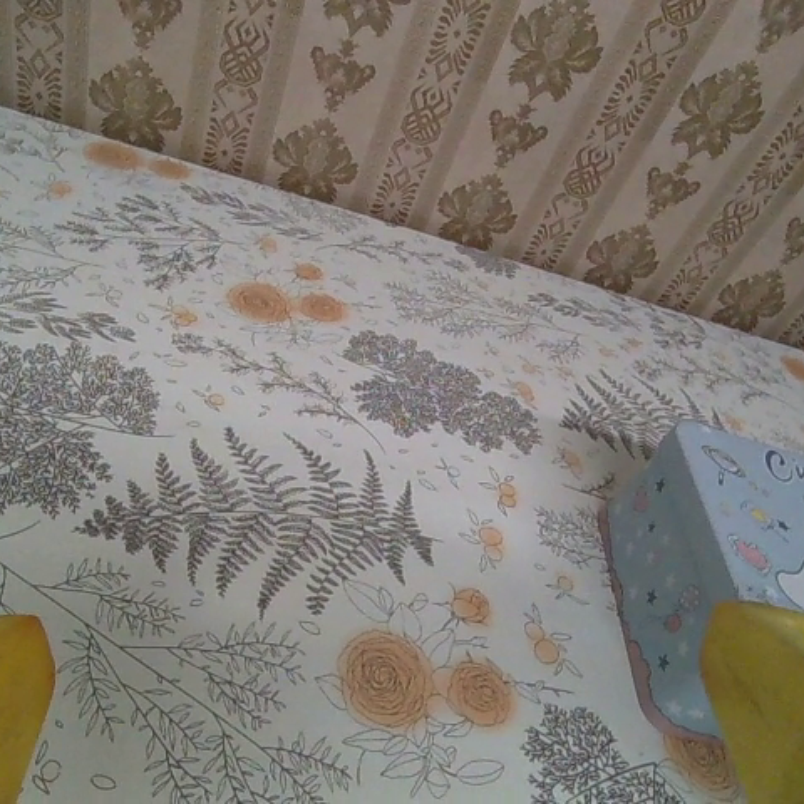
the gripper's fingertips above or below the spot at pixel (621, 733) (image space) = above
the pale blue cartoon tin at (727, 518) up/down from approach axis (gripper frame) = 9.6 cm down
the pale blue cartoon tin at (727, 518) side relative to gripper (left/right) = right
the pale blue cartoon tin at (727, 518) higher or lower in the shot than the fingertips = higher
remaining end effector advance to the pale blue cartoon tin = 16.2 cm
